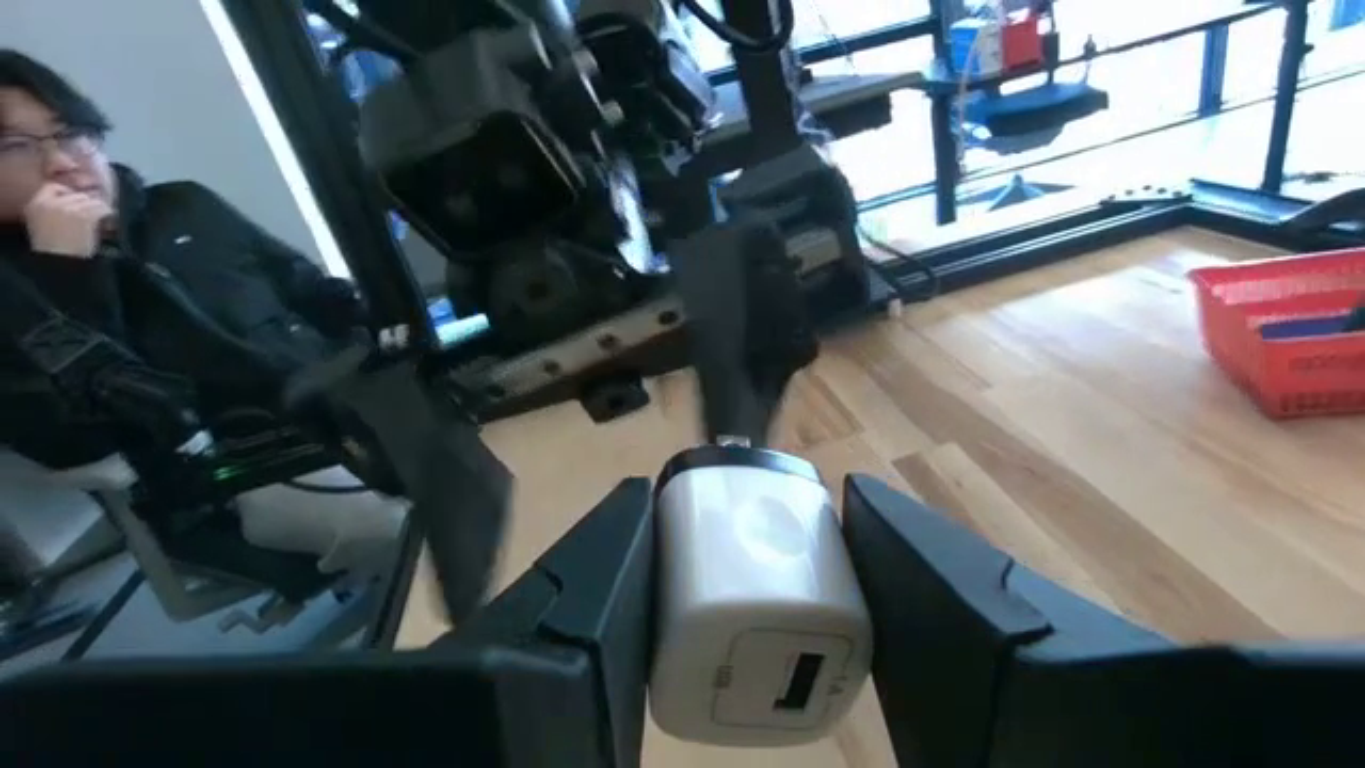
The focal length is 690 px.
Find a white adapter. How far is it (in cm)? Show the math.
Pixel: (760, 621)
Edge pixels: (661, 593), (863, 600)
Apparent size = √((863 - 661)² + (600 - 593)²) = 202 px
Actual size ≈ 2.6 cm
Distance = focal length · actual size / apparent size = 690 · 2.6 / 202 = 8.9 cm
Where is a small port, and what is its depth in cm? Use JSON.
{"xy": [794, 700], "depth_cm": 9.1}
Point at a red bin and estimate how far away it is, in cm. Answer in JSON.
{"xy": [1302, 374], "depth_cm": 37.5}
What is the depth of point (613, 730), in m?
0.070
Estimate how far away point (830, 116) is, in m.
1.029
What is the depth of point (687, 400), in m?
0.579
